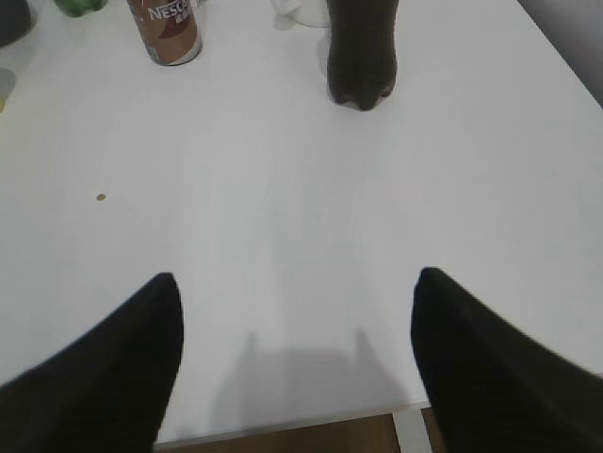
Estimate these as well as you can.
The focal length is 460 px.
how far forward must the claw go to be level with the dark bottle at (365, 82)
A: 11.9 cm
B: 25.9 cm
C: 56.6 cm
B
What is the distance between the camera and the coffee at (166, 23)?
A: 70.8 cm
B: 123.8 cm
C: 216.5 cm
D: 40.5 cm
D
What lateral correction lines the TCP up with the dark bottle at (365, 82)?
A: 5.5 cm left
B: 5.5 cm right
B
Would the gripper have to move left or right to meet the coffee at (166, 23)?
A: right
B: left
B
